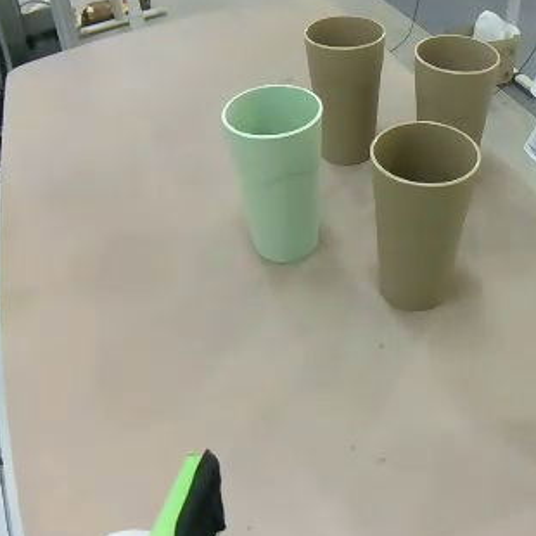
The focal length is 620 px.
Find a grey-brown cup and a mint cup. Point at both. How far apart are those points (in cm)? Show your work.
Grey-brown cup: at (422, 159), depth ≈ 52.9 cm
Mint cup: at (272, 149), depth ≈ 50.6 cm
Gap in the image plane ≈ 12.8 cm
Depth gap = 52.9 − 50.6 = 2.3 cm
Distance = √(gap in the image plane² + depth gap²) = √(12.8² + 2.3²) = 13.0 cm
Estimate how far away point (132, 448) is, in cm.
47.9
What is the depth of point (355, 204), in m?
0.681
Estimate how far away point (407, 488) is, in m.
0.454
